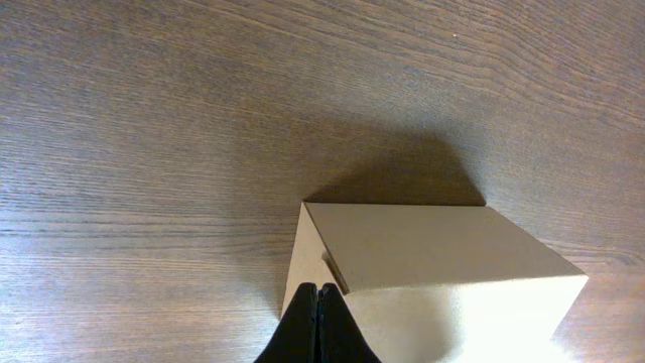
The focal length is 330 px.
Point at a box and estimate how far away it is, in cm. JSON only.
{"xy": [460, 290], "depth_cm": 19.9}
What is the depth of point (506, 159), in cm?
30.6
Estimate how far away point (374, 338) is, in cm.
19.3
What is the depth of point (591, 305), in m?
0.484
